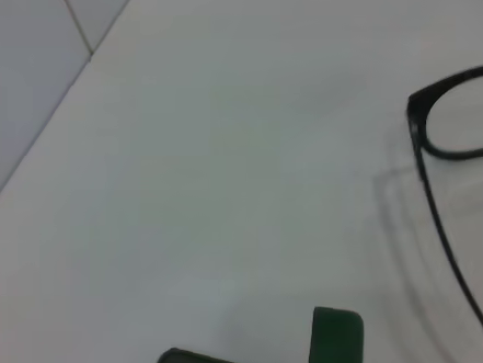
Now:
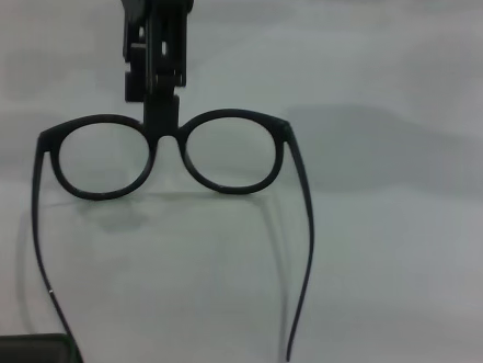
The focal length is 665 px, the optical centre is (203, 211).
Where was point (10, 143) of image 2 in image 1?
[322, 75]
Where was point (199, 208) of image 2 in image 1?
out of view
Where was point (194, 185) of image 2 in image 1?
out of view
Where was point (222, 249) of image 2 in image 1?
out of view
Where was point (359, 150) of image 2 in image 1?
out of view
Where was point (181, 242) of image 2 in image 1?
out of view
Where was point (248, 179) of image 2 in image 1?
out of view
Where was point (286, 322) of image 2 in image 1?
out of view
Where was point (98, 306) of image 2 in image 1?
out of view
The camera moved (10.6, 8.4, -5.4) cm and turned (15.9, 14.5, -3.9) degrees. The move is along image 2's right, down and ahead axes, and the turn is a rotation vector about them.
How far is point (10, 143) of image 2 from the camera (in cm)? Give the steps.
Same point in image 1: (322, 75)
Lens distortion: small
Without the rotation = (322, 75) rotated by (-15.9, -14.5, 3.9) degrees = (153, 265)
Parallax in x = 153 - 10 = 143 px
Pixels from centre = 153 - 203 = -50 px
Depth = (focal length * move right - pixels from centre * move ahead) / parallax = (665 * 10.6 - (-50) * (-5.4)) / 143 = (7049 - 270) / 143 = 6779 / 143 = 47.4 cm
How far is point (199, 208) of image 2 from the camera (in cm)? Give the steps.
Same point in image 1: out of view, so can't triangulate
Estimated depth: about 39.9 cm
